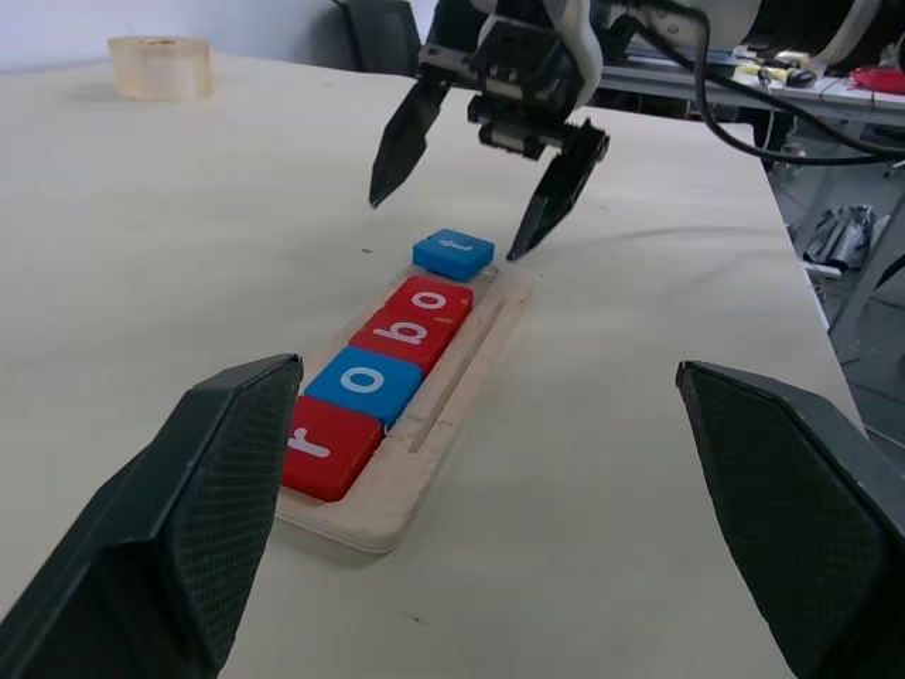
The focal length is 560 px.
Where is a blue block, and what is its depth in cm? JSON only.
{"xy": [450, 253], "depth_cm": 28.8}
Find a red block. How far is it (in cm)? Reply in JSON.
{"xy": [334, 439], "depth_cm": 17.3}
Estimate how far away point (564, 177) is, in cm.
27.3
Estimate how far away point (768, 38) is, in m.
0.276
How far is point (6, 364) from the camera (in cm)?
21.5
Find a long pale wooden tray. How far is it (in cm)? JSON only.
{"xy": [375, 512], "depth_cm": 16.1}
